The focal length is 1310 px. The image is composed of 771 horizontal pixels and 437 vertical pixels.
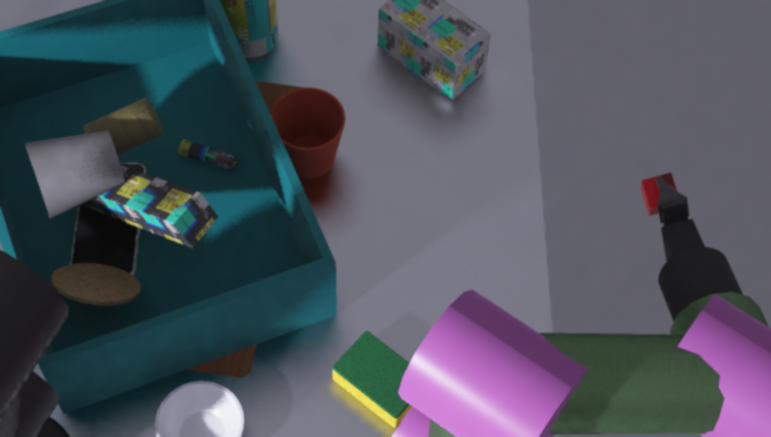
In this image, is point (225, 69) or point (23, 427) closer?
point (23, 427)

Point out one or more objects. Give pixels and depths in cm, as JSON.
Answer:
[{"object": "coaster", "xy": [95, 284], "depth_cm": 136.2}]

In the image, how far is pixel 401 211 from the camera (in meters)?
1.47

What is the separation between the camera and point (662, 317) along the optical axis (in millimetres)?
2362

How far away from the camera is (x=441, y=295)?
55.87 inches

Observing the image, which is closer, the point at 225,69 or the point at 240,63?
the point at 240,63

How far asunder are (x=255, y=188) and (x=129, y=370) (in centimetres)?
26.7

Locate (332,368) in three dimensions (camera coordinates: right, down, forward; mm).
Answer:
(-56, 156, 1374)

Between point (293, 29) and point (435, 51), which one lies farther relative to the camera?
point (293, 29)

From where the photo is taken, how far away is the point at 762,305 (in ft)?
7.80

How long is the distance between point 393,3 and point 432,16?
49mm

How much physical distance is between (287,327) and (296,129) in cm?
24.4

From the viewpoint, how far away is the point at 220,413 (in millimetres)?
1339

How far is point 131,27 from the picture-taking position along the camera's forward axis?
149.6 cm

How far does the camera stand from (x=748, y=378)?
3.483 ft

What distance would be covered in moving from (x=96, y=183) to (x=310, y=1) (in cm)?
41.3

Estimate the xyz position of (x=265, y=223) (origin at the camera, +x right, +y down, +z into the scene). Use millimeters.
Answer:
(-132, 6, 1454)

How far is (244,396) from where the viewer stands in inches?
53.39
